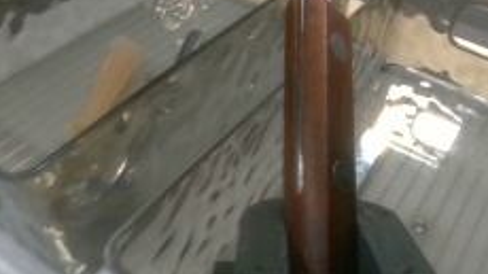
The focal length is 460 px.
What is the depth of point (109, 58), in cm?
28.4
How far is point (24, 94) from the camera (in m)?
0.29
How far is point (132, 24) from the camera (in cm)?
33.8
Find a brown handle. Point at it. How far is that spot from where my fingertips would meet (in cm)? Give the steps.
Where the fingertips would meet: pixel (311, 233), depth: about 11.2 cm
Brown handle: pixel (315, 143), depth: about 8.2 cm
Forward = object depth - fingertip depth = 8.2 - 11.2 = -3.0 cm
Right of the fingertips: about -0.2 cm
Down from the fingertips: about -1.8 cm
Distance = sqrt(forward^2 + right^2 + down^2) = sqrt((-3.0)^2 + (-0.2)^2 + (-1.8)^2) = 3.5 cm
